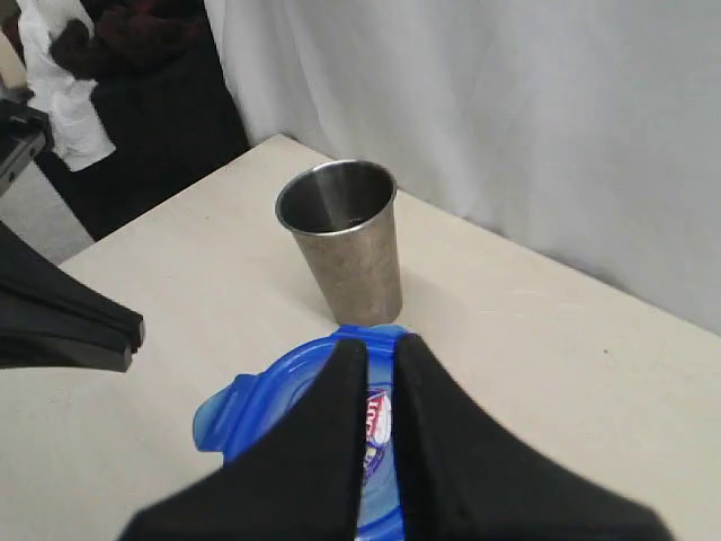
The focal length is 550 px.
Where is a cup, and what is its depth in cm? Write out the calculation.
Pixel: (336, 207)
Opposite edges: (299, 245), (396, 240)
Size in pixels = sqrt((396 - 299)^2 + (245 - 240)^2) = 97 px
Actual size: about 7.3 cm
Distance from the camera = focal length * actual size / size in pixels = 550 * 7.3 / 97 = 41.4 cm
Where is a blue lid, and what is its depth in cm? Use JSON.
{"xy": [233, 417], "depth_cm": 21.5}
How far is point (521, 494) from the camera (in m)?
0.059
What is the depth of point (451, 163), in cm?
51.5
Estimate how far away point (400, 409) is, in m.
0.104
